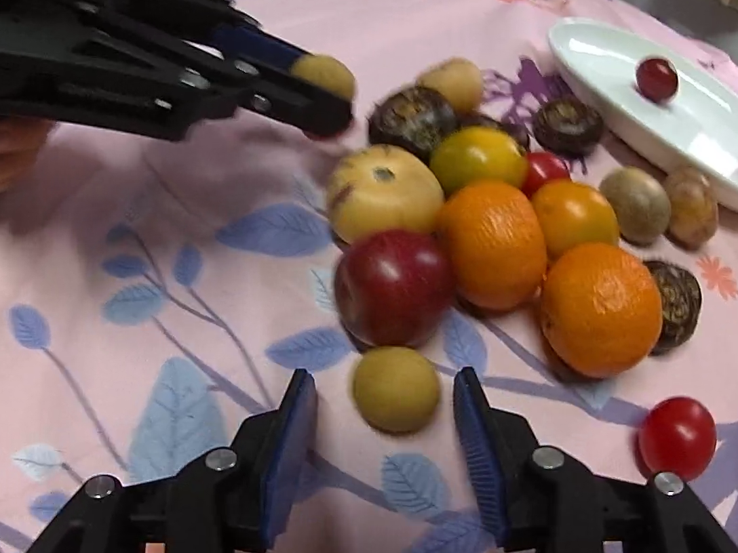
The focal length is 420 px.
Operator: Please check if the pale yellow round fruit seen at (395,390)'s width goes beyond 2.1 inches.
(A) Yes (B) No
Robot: B
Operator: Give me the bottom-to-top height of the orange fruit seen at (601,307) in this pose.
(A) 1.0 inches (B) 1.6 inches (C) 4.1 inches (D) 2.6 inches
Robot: B
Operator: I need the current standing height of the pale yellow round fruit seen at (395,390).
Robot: 0.8 inches
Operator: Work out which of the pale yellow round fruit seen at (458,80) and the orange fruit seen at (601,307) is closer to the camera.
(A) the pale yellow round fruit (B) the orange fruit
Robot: B
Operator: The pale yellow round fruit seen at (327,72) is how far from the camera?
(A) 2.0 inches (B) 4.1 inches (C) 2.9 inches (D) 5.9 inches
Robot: D
